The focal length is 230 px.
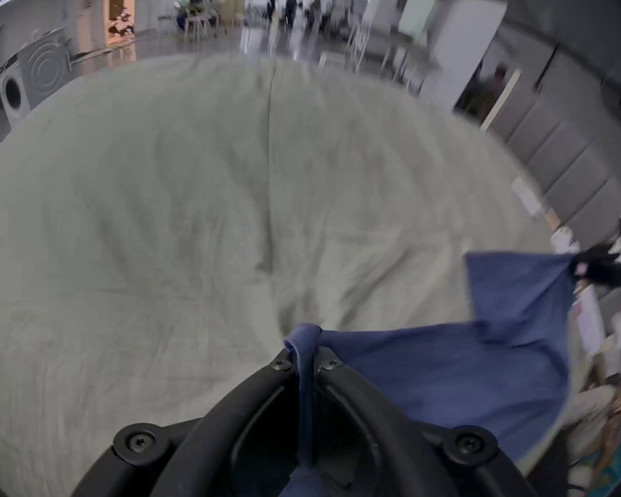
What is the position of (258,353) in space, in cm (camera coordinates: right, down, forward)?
(-3.7, 7.6, 15.1)

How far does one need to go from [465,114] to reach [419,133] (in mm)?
3801

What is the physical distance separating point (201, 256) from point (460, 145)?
68.7 cm

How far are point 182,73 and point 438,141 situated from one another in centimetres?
64.1

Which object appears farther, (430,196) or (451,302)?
(430,196)

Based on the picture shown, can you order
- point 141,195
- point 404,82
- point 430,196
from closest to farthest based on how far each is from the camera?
point 141,195 → point 430,196 → point 404,82

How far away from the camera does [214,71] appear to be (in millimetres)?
421

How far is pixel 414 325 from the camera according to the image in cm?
19.5

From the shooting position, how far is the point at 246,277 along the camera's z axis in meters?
0.179

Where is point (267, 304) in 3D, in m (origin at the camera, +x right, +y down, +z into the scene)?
(-0.033, 0.044, 0.172)

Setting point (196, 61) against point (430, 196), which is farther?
point (196, 61)

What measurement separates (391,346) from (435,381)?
5.4 cm

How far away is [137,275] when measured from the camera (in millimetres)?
152

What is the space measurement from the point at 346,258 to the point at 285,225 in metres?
0.066

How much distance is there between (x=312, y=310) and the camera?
0.179 metres

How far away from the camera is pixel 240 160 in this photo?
0.250 metres

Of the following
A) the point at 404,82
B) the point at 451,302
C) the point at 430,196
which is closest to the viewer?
the point at 451,302

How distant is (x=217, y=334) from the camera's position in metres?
0.150

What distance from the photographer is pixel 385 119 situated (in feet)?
1.436

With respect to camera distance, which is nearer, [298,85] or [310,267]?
[310,267]

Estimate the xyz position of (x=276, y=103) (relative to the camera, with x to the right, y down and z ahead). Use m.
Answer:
(-0.060, -0.258, 0.355)

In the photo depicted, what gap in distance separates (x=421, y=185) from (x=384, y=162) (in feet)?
0.223

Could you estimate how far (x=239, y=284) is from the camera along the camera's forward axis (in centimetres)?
17.4
